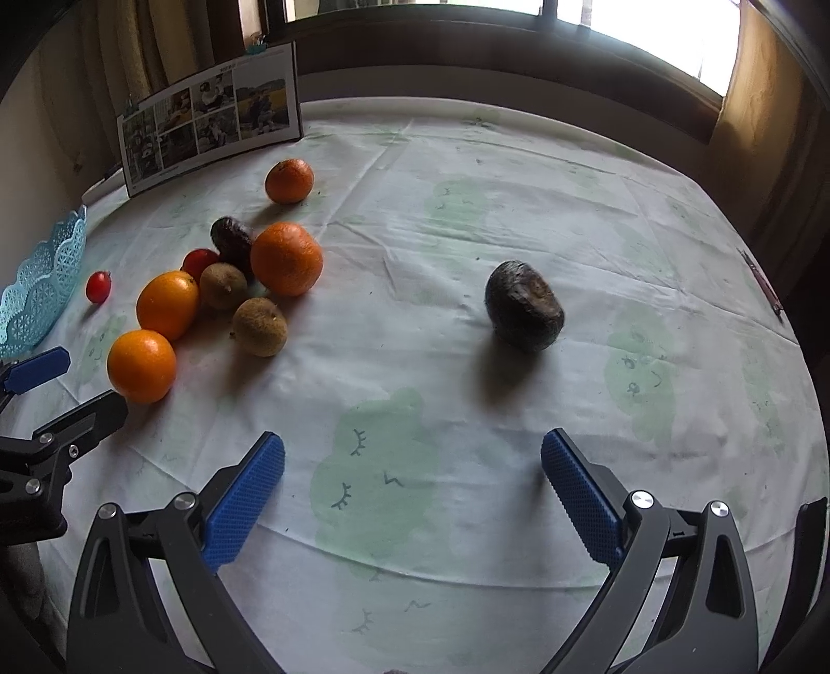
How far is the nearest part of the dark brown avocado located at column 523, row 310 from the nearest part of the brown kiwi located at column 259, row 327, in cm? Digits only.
8.7
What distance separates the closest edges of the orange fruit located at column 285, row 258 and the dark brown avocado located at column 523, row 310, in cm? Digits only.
7.8
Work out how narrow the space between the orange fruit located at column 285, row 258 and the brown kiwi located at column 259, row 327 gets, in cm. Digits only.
1.2
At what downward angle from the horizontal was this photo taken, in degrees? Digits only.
55
